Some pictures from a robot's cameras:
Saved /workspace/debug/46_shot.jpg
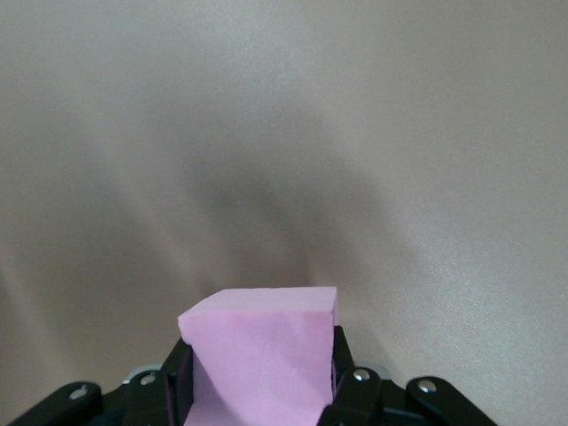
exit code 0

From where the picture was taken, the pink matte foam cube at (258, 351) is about 12.9 centimetres away.
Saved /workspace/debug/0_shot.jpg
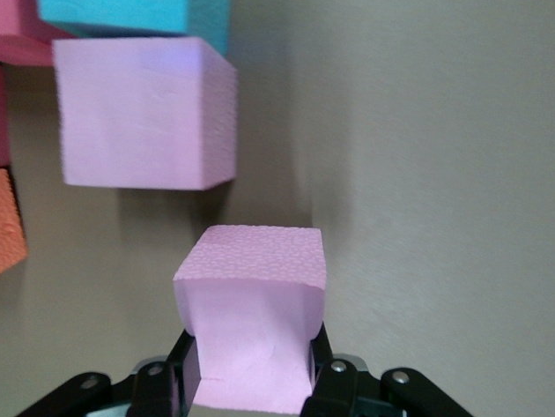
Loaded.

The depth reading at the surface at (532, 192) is 18.5 centimetres.
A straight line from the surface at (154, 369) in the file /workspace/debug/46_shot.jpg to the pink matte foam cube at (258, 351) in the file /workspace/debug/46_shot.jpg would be 3.7 centimetres long.
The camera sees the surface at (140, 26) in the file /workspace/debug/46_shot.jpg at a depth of 28.8 centimetres.
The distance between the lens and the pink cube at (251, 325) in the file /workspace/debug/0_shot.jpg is 13.9 centimetres.
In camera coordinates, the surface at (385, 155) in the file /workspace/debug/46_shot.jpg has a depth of 23.8 centimetres.
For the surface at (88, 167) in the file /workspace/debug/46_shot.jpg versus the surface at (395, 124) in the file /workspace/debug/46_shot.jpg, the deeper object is the surface at (88, 167) in the file /workspace/debug/46_shot.jpg.
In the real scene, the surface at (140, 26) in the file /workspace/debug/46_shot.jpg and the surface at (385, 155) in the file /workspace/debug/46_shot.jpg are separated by 22.5 centimetres, point to point.
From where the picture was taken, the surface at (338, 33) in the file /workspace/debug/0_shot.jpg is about 18.0 centimetres away.
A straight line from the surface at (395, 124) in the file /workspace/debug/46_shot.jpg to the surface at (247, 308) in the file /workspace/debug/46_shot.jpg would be 16.7 centimetres long.
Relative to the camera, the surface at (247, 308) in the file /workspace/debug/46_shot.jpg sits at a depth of 13.6 centimetres.
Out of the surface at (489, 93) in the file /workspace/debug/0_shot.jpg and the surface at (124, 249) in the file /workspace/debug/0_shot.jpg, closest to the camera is the surface at (489, 93) in the file /workspace/debug/0_shot.jpg.
